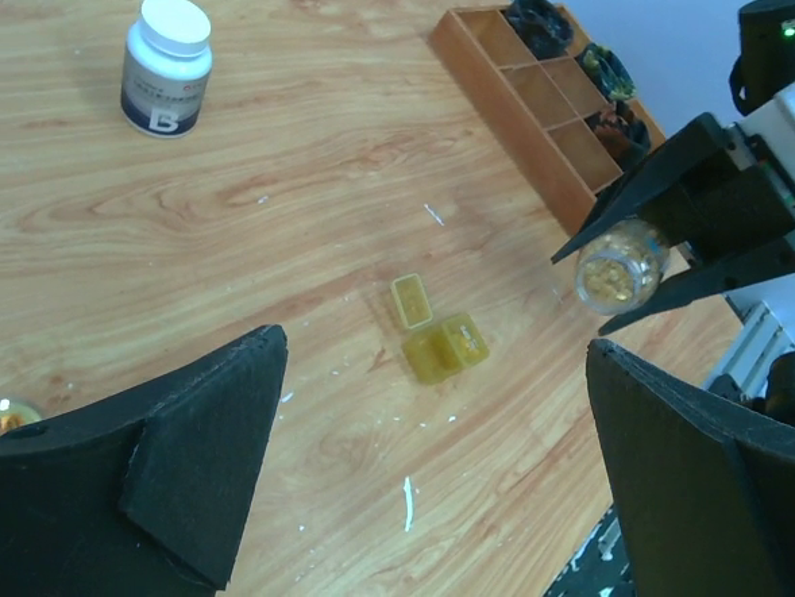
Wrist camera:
Q1. Determine if the pill bottle at (168, 56) is positioned left of the end effector.
A1. Yep.

Q2. how much further does the gripper need to advance to be level with the pill bottle at (168, 56)
A2. Approximately 22.7 centimetres.

